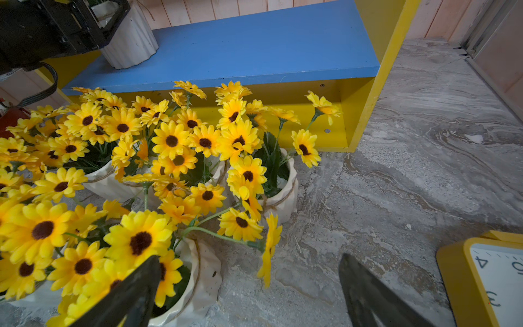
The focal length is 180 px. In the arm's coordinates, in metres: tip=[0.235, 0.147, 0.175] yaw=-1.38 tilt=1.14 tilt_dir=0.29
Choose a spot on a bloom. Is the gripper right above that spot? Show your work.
Bloom: pixel (304, 139)
Going straight down, the gripper lands at: (279, 294)
Gap right in the image: about 0.046 m
Gap up in the image: about 0.114 m
Image right, in the arm's axes = (cos(yaw), sin(yaw)) = (cos(-1.38), sin(-1.38)) = (0.190, -0.982)
Image up, in the arm's axes = (-sin(yaw), cos(yaw)) = (0.982, 0.190)
Move = gap right * image right + gap up * image up = 0.046 * (0.190, -0.982) + 0.114 * (0.982, 0.190) = (0.121, -0.024) m
Target = tip + move = (0.235, 0.147) + (0.121, -0.024) = (0.356, 0.123) m
Distance to move = sqrt(0.121^2 + (-0.024)^2) = 0.123 m
Lined up (within 0.02 m)? 0.123 >= 0.02, so no
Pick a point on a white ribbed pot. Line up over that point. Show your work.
White ribbed pot: pixel (131, 47)
Going straight down, the gripper lands at: (279, 294)
Gap right in the image: about -0.205 m
Gap up in the image: about 0.308 m
Image right, in the arm's axes = (cos(yaw), sin(yaw)) = (cos(-1.38), sin(-1.38)) = (0.190, -0.982)
Image up, in the arm's axes = (-sin(yaw), cos(yaw)) = (0.982, 0.190)
Move = gap right * image right + gap up * image up = -0.205 * (0.190, -0.982) + 0.308 * (0.982, 0.190) = (0.264, 0.260) m
Target = tip + move = (0.235, 0.147) + (0.264, 0.260) = (0.499, 0.407) m
Distance to move = sqrt(0.264^2 + 0.260^2) = 0.371 m
Lined up already (within 0.02 m)? 0.371 >= 0.02, so no
